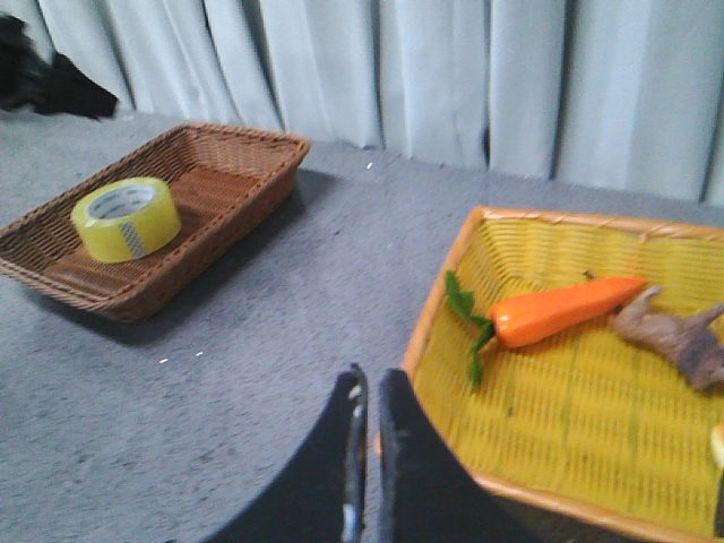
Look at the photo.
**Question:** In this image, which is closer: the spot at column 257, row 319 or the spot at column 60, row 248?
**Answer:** The spot at column 257, row 319

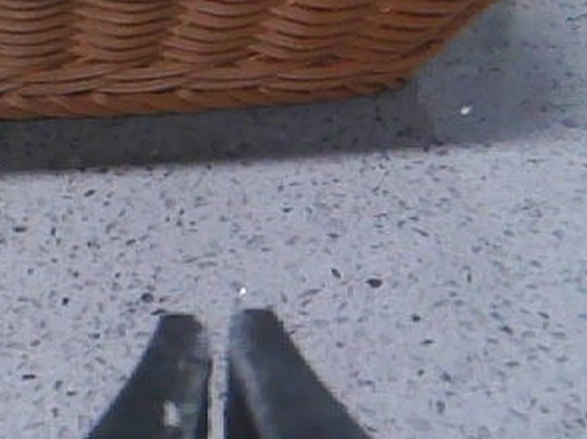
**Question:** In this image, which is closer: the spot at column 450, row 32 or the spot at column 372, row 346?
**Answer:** The spot at column 372, row 346

